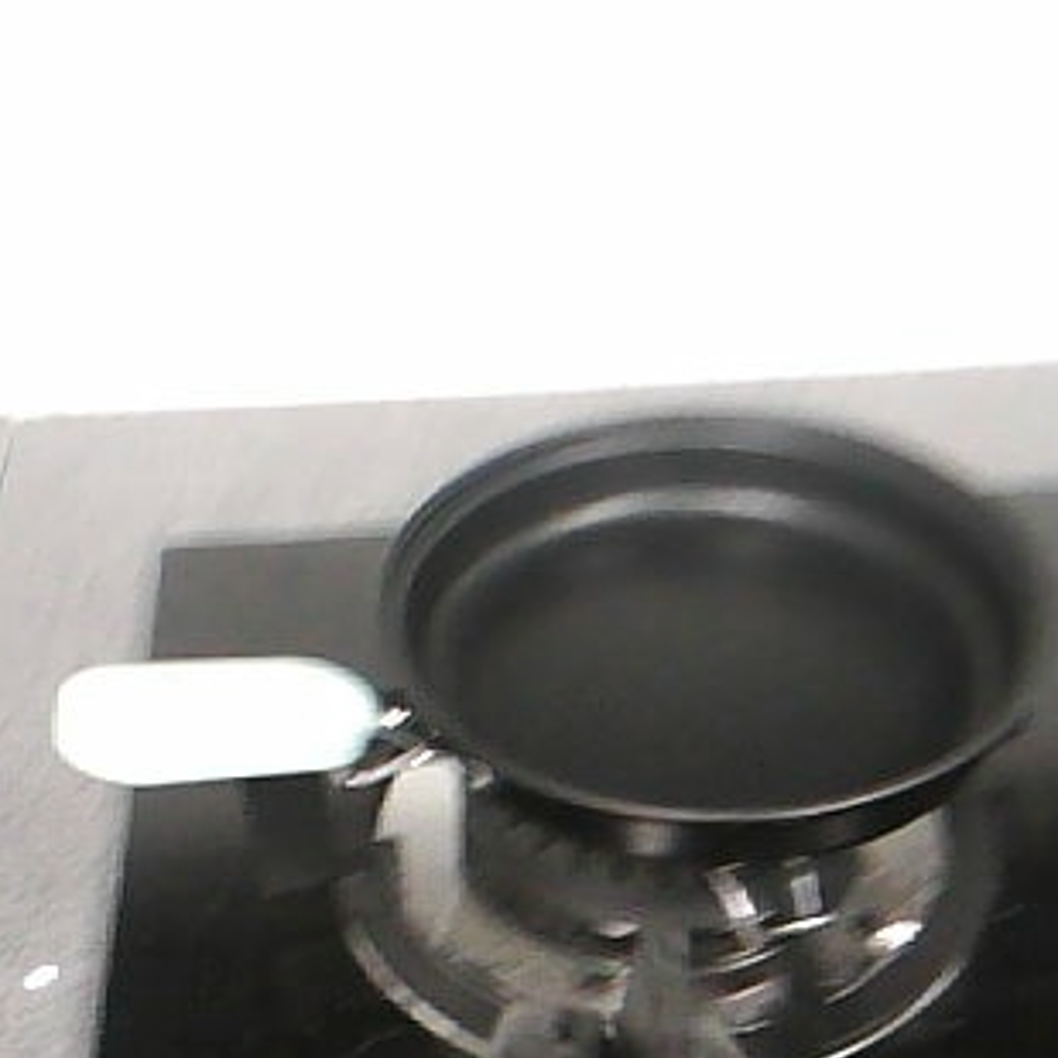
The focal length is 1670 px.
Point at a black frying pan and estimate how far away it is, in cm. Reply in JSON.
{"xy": [720, 635], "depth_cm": 44.8}
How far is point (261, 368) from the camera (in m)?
0.650
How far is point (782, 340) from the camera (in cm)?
67.5
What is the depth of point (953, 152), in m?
0.632
